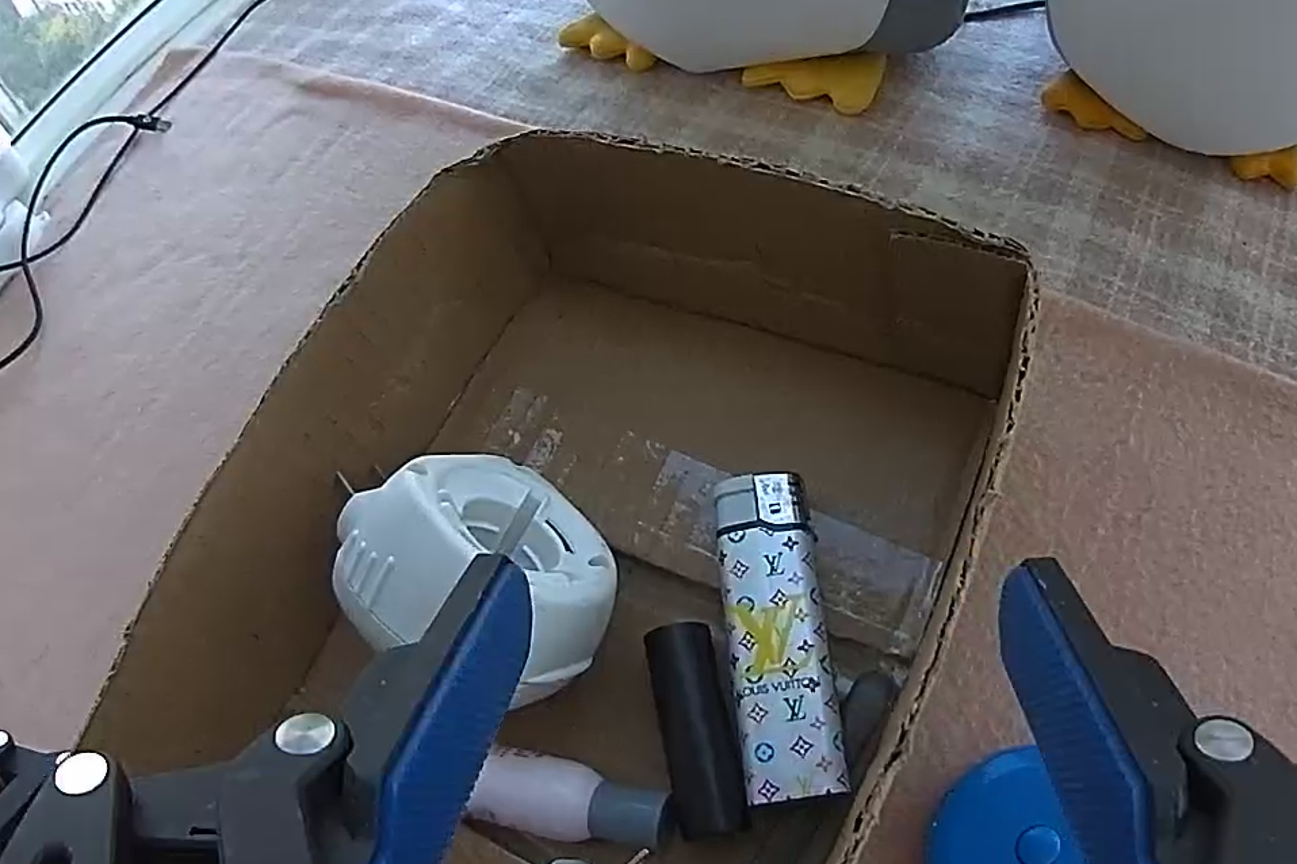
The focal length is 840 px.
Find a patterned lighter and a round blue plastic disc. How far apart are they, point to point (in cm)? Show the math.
Patterned lighter: at (761, 524), depth: about 20.0 cm
Round blue plastic disc: at (1002, 861), depth: about 15.3 cm
Offset in the image plane: about 8.7 cm
Depth offset = 20.0 - 15.3 = 4.7 cm
Straight-line distance = sqrt(offset in the image plane^2 + depth offset^2) = sqrt(8.7^2 + 4.7^2) = 9.9 cm
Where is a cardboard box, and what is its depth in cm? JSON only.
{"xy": [634, 322], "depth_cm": 25.9}
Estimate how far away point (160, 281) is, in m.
0.324
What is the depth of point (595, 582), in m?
0.179
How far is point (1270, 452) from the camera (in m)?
0.208
